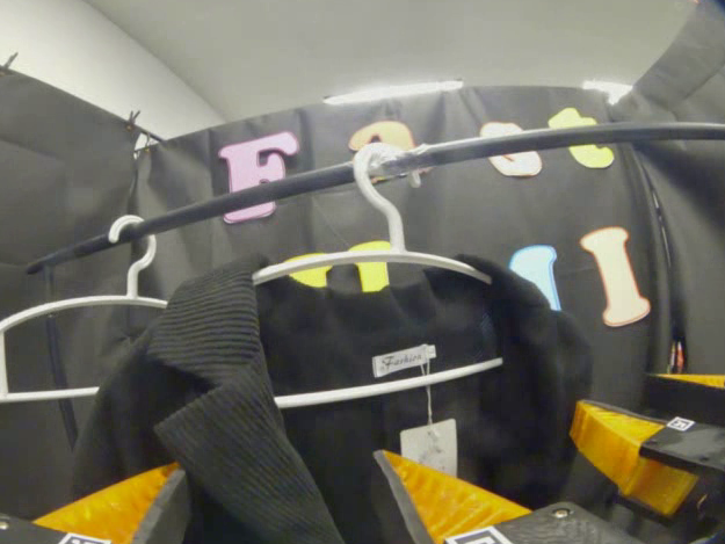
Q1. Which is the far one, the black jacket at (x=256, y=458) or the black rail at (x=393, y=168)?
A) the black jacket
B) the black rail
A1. B

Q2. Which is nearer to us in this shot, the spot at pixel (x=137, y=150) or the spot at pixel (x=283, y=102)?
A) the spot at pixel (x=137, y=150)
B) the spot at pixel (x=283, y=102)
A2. A

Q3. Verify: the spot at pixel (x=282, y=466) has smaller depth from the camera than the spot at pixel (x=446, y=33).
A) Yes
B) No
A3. A

